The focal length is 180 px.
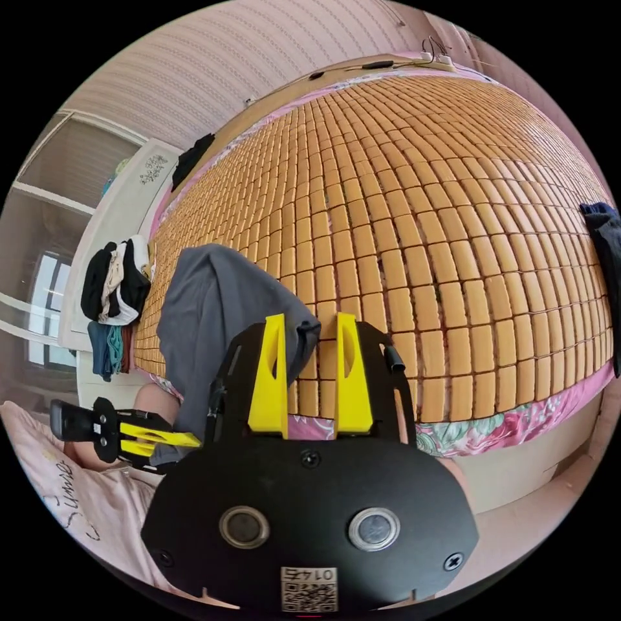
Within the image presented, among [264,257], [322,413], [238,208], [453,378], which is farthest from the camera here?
[238,208]

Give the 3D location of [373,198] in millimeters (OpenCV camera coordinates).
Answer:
(72, -139, 180)

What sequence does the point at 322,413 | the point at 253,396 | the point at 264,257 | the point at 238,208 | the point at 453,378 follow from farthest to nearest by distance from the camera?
the point at 238,208, the point at 264,257, the point at 322,413, the point at 453,378, the point at 253,396

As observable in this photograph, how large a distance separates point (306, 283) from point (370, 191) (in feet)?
0.45

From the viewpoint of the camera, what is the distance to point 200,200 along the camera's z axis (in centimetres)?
48.0

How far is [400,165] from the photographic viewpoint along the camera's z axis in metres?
0.17

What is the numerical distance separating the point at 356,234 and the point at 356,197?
0.184 ft

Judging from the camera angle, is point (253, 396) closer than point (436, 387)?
Yes

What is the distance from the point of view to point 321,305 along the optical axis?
18.9 cm

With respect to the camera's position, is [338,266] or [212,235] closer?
[338,266]

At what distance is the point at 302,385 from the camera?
185 millimetres

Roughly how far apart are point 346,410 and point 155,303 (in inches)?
27.77

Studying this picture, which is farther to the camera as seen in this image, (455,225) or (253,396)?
(455,225)

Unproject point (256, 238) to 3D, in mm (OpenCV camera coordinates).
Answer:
(-89, -124, 264)

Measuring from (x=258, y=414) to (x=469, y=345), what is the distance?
0.17 meters

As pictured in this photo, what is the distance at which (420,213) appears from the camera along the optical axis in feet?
0.50

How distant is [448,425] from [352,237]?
213mm

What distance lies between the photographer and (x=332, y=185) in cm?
20.9

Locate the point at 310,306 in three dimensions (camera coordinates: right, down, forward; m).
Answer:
(-0.002, -0.012, 0.196)

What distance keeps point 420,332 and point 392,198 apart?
0.495ft

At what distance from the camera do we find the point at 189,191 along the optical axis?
61.0 centimetres

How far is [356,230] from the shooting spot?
185mm

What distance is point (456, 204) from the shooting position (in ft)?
0.43
